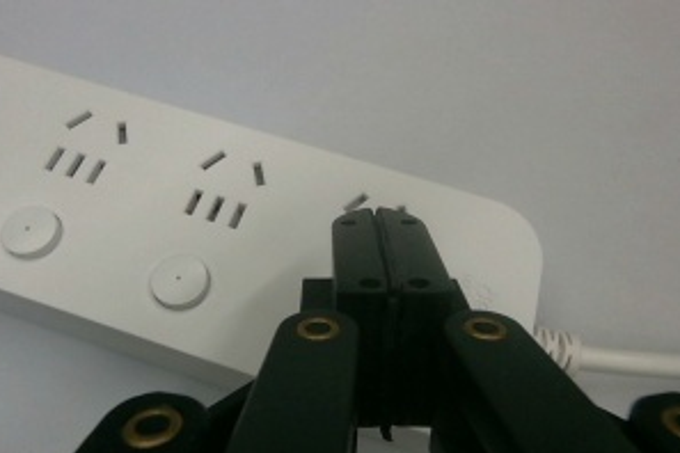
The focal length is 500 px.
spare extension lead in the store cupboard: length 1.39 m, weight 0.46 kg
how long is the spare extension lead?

The spare extension lead is 1.39 m long.

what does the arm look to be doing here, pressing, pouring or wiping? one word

Pressing

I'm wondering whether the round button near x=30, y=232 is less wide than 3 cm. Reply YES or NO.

YES

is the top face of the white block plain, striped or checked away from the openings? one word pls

Plain

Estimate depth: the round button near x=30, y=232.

about 12.9 cm

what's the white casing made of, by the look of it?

It looks like it's made of smooth plastic.

